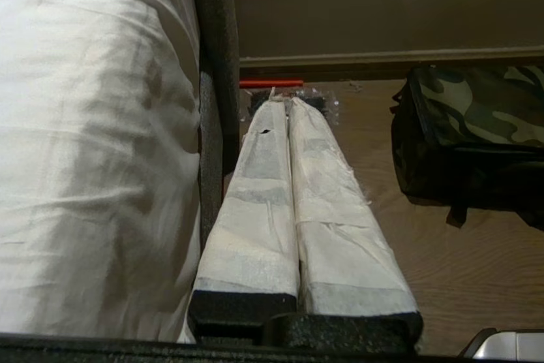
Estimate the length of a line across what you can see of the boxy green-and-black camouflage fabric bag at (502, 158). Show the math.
Physical span ≈ 26.1 cm
Edge pixels: (497, 208), (512, 67)
Span in pixels = √((512 − 497)² + (208 − 67)²) = 142 px
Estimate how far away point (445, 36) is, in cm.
92.3
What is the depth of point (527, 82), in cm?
74.7
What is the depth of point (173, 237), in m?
0.328
